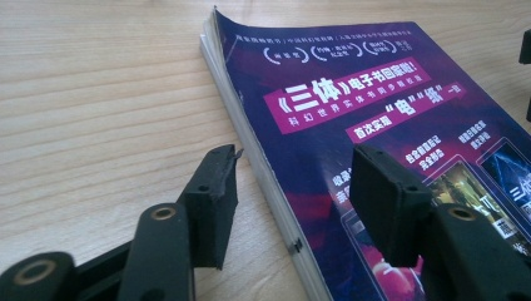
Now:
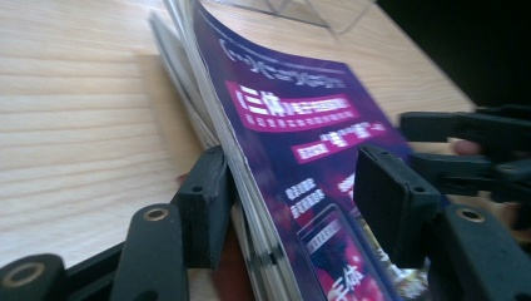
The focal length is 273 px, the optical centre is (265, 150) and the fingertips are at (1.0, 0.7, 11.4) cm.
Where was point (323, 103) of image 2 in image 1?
[387, 70]
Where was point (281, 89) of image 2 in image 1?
[336, 69]
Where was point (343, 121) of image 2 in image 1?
[411, 86]
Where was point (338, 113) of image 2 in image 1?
[405, 79]
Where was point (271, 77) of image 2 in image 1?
[325, 59]
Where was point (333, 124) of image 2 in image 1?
[399, 92]
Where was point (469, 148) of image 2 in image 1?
out of view
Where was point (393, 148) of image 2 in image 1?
[475, 111]
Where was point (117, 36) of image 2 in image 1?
[186, 36]
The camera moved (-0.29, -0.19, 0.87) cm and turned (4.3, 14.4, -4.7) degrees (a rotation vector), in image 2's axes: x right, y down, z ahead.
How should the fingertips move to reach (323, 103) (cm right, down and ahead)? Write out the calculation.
Match in image 1: (387, 70)
Lens distortion: small
With the camera's turn undone = (387, 70) rotated by (-4.3, -14.4, 4.7) degrees = (315, 104)
Disparity in x = 315 - 323 = -8 px, too small to triangulate
Depth ≈ 19.0 cm
Right of the camera = (x - centre x) · depth / focal length = (323 - 265) · 19.0 / 273 = 4.0 cm
Down from the camera = (y - centre y) · depth / focal length = (103 - 150) · 19.0 / 273 = -3.3 cm
From the fingertips = (right, down, depth) - fingertips = (4.0, -3.3, 19.0) - (1.0, 0.7, 11.4) = (3.0, -4.0, 7.6) cm
Would the fingertips close on that exact spot? no
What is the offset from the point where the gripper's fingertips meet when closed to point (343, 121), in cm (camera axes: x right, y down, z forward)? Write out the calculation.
Match in image 1: (411, 86)
Lens distortion: small
With the camera's turn undone = (411, 86) rotated by (-4.3, -14.4, 4.7) degrees = (334, 120)
Disparity in x = 334 - 343 = -9 px, too small to triangulate
Depth ≈ 18.9 cm
Right of the camera = (x - centre x) · depth / focal length = (343 - 265) · 18.9 / 273 = 5.4 cm
Down from the camera = (y - centre y) · depth / focal length = (121 - 150) · 18.9 / 273 = -2.0 cm
From the fingertips = (right, down, depth) - fingertips = (5.4, -2.0, 18.9) - (1.0, 0.7, 11.4) = (4.4, -2.7, 7.5) cm
Would the fingertips close on that exact spot? no
